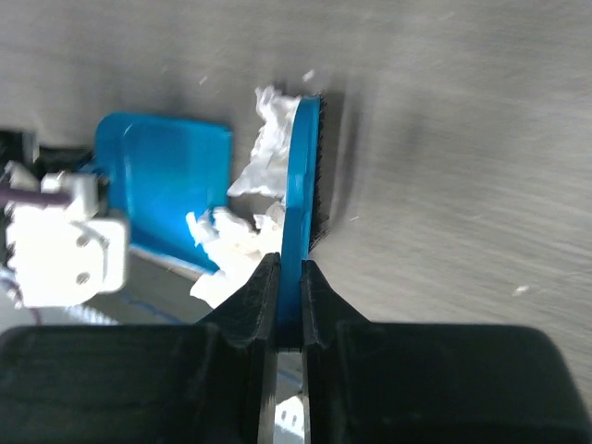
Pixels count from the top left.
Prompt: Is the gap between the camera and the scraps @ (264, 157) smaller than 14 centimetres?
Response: no

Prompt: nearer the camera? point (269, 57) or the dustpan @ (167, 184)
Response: point (269, 57)

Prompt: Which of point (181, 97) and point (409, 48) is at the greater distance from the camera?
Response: point (181, 97)

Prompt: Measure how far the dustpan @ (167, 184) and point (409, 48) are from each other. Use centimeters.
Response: 21

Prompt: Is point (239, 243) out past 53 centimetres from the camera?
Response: no

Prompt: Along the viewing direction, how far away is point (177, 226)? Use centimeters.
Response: 31

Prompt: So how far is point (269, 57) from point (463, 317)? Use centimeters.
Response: 21

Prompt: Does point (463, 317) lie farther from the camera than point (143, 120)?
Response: no

